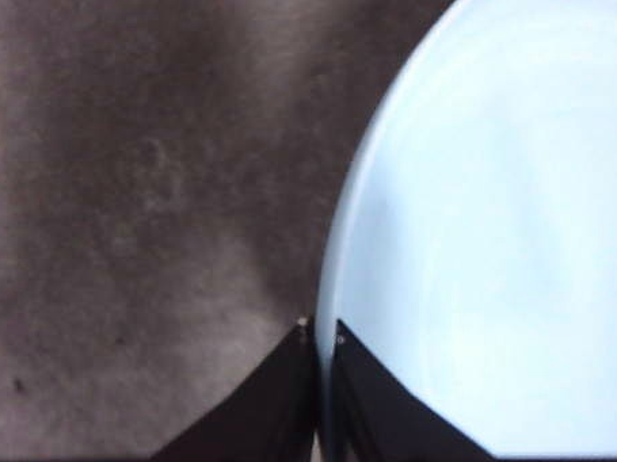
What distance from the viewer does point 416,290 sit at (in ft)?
0.508

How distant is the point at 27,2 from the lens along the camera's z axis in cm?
18.5

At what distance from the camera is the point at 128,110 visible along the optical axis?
0.186 metres

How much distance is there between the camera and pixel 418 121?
14.7 centimetres

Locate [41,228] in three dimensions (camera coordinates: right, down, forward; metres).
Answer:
(-0.077, -0.001, 0.181)

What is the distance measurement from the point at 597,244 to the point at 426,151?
0.222 feet

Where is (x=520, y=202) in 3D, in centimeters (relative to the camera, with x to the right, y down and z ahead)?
(5.8, -0.8, 16.8)

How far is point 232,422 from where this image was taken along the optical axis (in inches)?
3.50

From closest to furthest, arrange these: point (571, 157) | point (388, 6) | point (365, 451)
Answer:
point (365, 451) < point (571, 157) < point (388, 6)

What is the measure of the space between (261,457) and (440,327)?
3.53 inches

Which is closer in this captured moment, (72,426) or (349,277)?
(349,277)

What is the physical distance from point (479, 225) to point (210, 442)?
0.104 meters

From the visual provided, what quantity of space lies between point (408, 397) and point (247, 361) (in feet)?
0.320

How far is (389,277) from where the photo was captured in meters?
0.149

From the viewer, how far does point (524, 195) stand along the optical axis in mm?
169

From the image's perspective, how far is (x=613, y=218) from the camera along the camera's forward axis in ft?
0.597

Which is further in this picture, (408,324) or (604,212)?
(604,212)

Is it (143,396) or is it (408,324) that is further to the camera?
(143,396)

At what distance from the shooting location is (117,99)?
0.186 meters

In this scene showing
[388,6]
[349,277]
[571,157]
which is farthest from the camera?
[388,6]

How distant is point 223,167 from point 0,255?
2.67 inches

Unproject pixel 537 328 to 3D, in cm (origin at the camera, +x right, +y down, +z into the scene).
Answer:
(6.5, 2.8, 17.4)

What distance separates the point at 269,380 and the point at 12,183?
0.385ft
